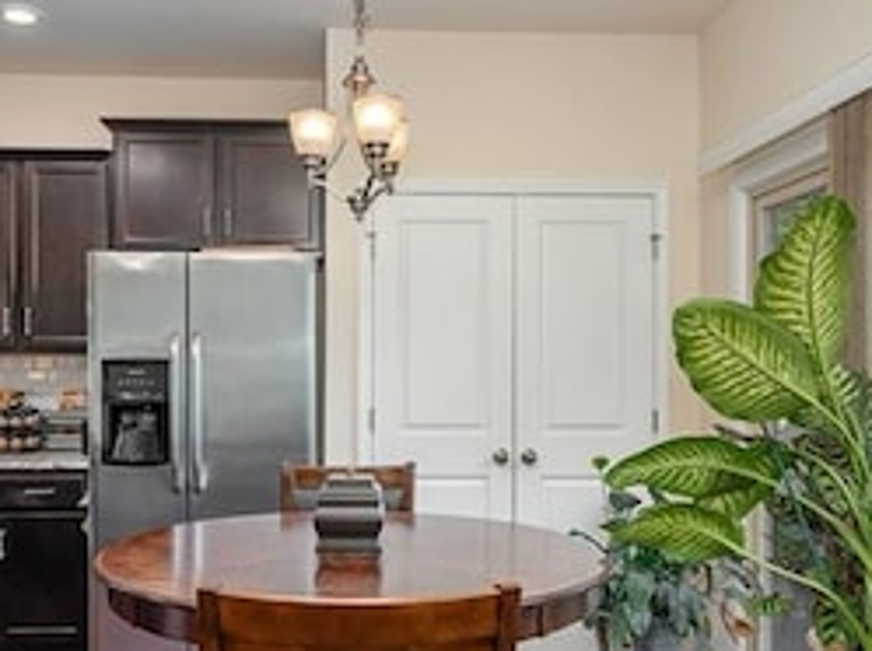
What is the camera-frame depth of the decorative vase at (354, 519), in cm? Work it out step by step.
Edge pixels: (350, 471), (350, 557)
Real size across the view ≈ 19.5 cm
Size in the image = 557 - 471 = 86 px
Focal length ≈ 960 px
Distance from the camera = focal length × real size / size in the image = 960 × 19.5 / 86 = 217.7 cm
